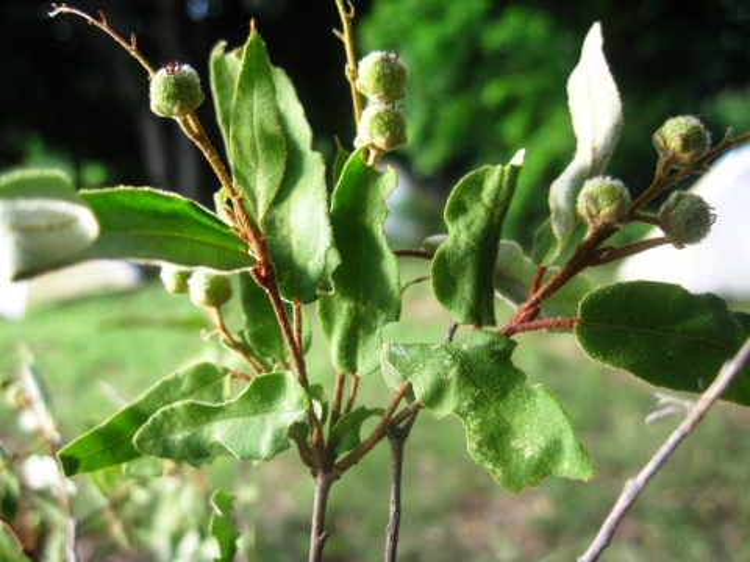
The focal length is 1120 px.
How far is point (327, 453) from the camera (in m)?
0.14
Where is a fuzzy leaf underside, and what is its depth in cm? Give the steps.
Position in the image: (589, 135)
Opposite edges: (549, 263), (599, 25)
Size in pixels = sqrt((599 - 549)**2 + (263 - 25)**2) = 243 px
Real size ~ 2.8 cm
Depth = focal length * real size / size in pixels = 1120 * 2.8 / 243 = 12.9 cm
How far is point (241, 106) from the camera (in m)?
0.13
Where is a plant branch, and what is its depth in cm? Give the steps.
Position in the image: (108, 32)
Opposite edges: (53, 3), (153, 72)
Size in pixels = sqrt((153 - 53)**2 + (72 - 3)**2) = 121 px
Real size ~ 1.4 cm
Depth = focal length * real size / size in pixels = 1120 * 1.4 / 121 = 13.0 cm
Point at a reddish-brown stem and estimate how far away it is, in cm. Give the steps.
Position in the image: (289, 342)
Opposite edges: (261, 247), (322, 453)
Size in pixels = sqrt((322 - 261)**2 + (453 - 247)**2) = 215 px
Real size ~ 2.4 cm
Depth = focal length * real size / size in pixels = 1120 * 2.4 / 215 = 12.5 cm
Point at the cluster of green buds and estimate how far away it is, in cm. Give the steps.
Position in the image: (382, 102)
Opposite edges: (382, 52), (382, 150)
Size in pixels = 150 - 52 = 98 px
Real size ~ 1.2 cm
Depth = focal length * real size / size in pixels = 1120 * 1.2 / 98 = 13.7 cm
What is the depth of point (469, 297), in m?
0.13
